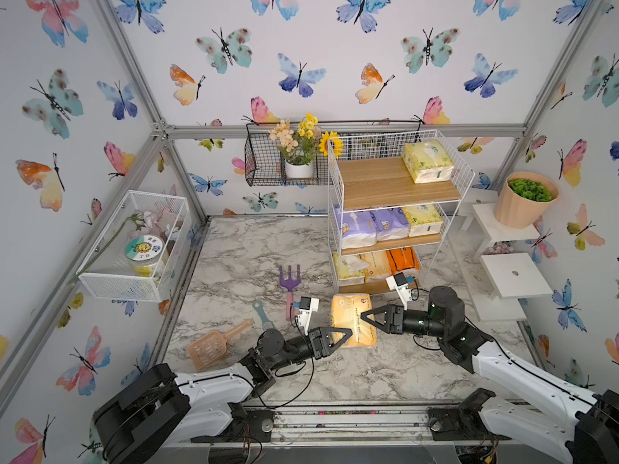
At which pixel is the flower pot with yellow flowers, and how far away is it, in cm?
(297, 145), 86.7 cm
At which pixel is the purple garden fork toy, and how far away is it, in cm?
(290, 284), 102.6 cm
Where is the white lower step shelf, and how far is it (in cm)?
(513, 275), 86.3 cm
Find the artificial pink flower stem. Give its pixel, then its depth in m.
(144, 222), 0.765 m
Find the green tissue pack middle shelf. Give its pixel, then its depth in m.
(427, 220), 0.802 m
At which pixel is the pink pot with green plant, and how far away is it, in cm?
(524, 196), 79.2 cm
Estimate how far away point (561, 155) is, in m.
0.83
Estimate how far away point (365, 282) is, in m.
1.01
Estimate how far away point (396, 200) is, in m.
0.69
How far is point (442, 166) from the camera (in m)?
0.71
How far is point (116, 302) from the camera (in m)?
0.79
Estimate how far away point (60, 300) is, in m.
0.55
